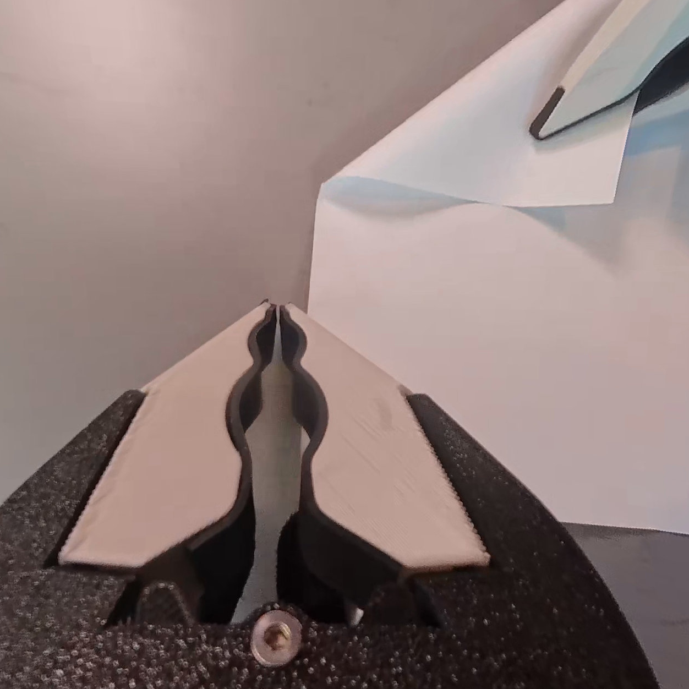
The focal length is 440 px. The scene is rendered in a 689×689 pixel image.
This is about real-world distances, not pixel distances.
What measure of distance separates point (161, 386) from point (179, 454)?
2.2 centimetres

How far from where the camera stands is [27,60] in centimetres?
15.6

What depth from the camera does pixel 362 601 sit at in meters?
0.072

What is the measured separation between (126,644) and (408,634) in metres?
0.033

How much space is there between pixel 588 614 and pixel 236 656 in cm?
4.6

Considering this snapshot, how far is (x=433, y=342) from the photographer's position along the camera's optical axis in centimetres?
16.9

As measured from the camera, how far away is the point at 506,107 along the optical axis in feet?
0.581

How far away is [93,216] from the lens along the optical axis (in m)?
0.155

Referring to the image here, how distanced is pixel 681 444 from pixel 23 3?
295 mm

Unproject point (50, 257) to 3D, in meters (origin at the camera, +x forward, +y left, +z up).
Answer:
(0.151, 0.110, 0.032)

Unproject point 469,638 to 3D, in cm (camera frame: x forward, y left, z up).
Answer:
(5.8, -1.5, -3.7)

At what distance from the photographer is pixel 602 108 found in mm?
159

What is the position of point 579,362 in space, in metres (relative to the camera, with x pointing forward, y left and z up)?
(0.176, -0.083, -0.007)

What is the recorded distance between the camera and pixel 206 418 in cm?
8.6

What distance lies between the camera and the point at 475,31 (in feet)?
0.592

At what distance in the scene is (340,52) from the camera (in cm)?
17.3

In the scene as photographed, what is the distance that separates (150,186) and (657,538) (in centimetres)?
22.4
